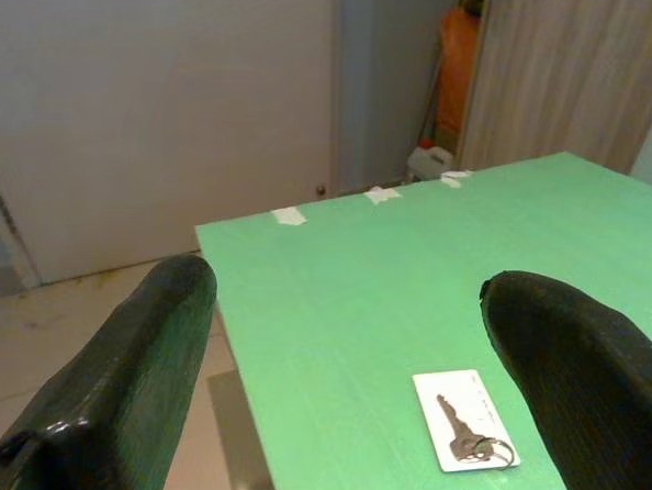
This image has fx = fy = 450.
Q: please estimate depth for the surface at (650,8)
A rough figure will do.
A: 72 cm
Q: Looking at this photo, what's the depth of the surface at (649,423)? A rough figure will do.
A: 6 cm
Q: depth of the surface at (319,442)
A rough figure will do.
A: 30 cm
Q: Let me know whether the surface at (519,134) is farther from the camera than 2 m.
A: nope
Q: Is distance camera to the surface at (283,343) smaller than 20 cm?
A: nope
